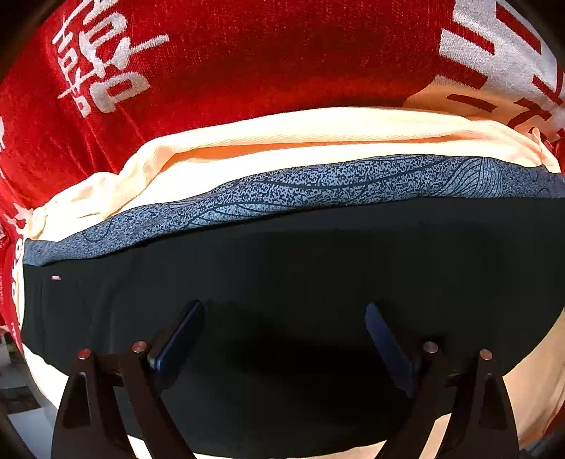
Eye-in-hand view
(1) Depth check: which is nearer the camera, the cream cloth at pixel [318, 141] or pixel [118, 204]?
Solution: The cream cloth at pixel [318, 141] sits closer.
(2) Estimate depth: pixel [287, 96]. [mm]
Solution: About 171 millimetres from the camera.
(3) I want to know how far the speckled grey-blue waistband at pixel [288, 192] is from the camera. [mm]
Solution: Maybe 151 millimetres.
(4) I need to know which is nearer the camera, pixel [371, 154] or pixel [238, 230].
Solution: Pixel [371, 154] is closer.
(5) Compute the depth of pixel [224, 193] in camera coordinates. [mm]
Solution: Approximately 154 millimetres.
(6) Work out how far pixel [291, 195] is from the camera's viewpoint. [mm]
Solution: Roughly 151 millimetres.
